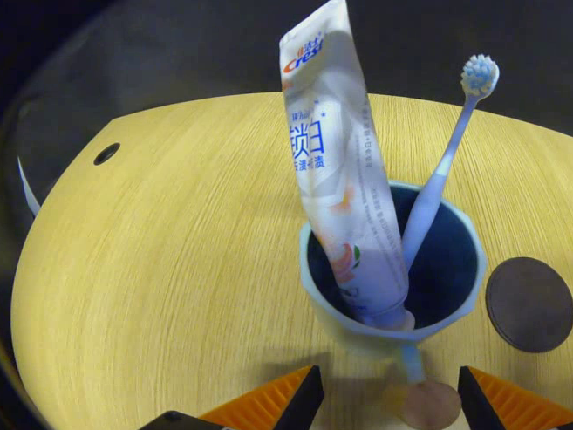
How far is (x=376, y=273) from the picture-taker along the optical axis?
10.3 cm

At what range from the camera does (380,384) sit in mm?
140

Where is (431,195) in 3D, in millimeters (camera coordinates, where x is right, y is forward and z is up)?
(62, 109, 11)

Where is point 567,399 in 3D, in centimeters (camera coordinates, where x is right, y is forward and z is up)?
(20.3, 8.3, -16.7)

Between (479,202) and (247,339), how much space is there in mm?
248

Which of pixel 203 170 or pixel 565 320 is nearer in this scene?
pixel 565 320

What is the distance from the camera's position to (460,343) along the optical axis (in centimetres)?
14.9

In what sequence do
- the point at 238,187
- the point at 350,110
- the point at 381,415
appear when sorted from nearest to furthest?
the point at 350,110
the point at 381,415
the point at 238,187

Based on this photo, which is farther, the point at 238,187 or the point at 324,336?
the point at 238,187

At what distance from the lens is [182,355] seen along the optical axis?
0.183 meters

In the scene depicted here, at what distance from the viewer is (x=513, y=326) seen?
0.465ft

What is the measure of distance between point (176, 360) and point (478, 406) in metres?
0.205

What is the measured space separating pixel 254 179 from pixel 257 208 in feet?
0.143

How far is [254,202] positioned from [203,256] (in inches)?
2.85

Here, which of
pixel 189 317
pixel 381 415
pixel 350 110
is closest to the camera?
pixel 350 110

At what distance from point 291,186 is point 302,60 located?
0.587 ft

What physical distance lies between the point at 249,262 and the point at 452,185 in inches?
8.20

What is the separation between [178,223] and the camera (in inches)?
10.51

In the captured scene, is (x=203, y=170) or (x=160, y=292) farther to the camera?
(x=203, y=170)

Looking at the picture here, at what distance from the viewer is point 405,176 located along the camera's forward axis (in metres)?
0.251

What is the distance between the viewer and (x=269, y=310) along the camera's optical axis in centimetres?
19.4

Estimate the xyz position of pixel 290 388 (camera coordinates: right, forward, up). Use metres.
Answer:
(-0.006, 0.109, -0.090)

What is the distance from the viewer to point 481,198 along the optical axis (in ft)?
0.737
